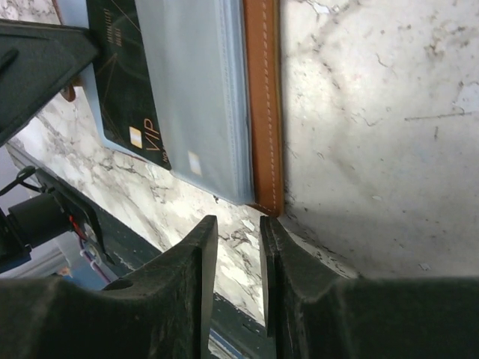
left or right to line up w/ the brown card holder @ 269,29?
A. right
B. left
A.
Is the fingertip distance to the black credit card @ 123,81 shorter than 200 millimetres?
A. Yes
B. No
A.
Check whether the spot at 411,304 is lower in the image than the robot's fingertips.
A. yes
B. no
A.
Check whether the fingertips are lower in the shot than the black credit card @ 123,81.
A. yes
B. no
A.
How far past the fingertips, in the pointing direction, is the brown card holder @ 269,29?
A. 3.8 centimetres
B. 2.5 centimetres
B.
